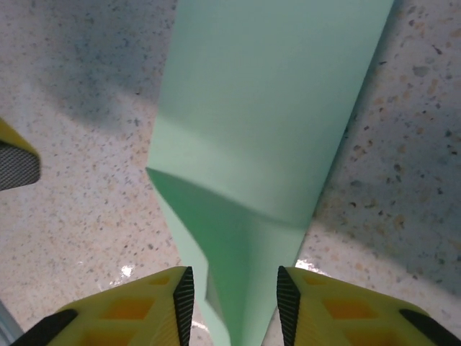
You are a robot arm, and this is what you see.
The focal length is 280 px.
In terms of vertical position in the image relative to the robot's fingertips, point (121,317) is further down.
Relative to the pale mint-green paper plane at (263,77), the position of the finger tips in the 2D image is lower.
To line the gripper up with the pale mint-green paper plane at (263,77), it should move 1.2 centimetres to the right and 5.7 centimetres up.
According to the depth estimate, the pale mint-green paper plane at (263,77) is 12.1 centimetres from the camera.
